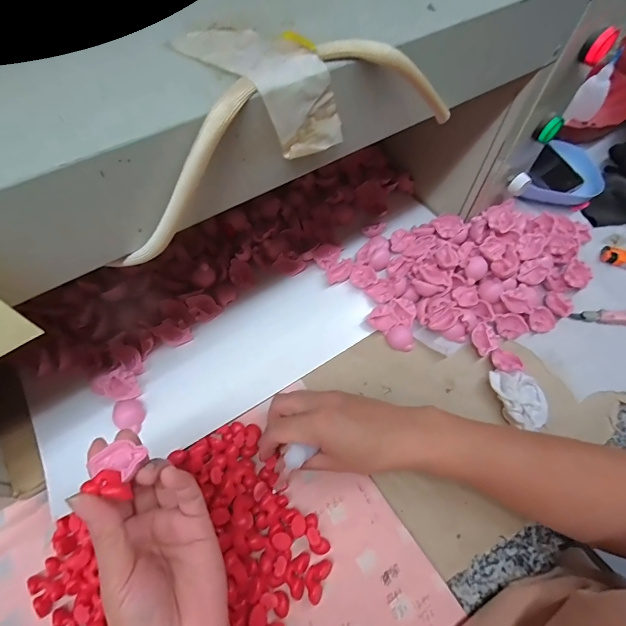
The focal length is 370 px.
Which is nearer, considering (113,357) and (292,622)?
(292,622)

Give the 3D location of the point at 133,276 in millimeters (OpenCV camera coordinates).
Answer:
(-200, -40, 406)

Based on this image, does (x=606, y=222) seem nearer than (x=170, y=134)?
No

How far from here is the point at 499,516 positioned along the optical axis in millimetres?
330

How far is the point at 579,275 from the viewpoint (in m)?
0.440

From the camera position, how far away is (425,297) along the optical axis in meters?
0.427

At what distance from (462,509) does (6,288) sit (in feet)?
1.219

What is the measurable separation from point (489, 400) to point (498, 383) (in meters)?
0.020

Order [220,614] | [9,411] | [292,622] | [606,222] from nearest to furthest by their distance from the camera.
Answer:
1. [220,614]
2. [292,622]
3. [9,411]
4. [606,222]

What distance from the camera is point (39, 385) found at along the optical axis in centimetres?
35.9

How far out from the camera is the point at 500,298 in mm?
415

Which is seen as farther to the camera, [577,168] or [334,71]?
[577,168]

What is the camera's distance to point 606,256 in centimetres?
47.4

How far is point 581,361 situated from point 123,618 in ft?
1.531

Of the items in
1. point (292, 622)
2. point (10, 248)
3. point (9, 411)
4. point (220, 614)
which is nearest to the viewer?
point (10, 248)

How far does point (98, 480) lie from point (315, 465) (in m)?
0.163

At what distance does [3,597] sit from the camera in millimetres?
292

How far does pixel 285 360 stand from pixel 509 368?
0.795 feet

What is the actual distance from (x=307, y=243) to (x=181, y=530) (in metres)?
0.326

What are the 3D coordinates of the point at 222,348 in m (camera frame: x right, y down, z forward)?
(-0.101, 0.039, 0.406)

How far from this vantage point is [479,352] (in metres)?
0.402

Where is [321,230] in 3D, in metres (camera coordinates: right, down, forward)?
(0.011, -0.105, 0.465)

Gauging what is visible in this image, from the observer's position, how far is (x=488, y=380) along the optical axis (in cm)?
38.7
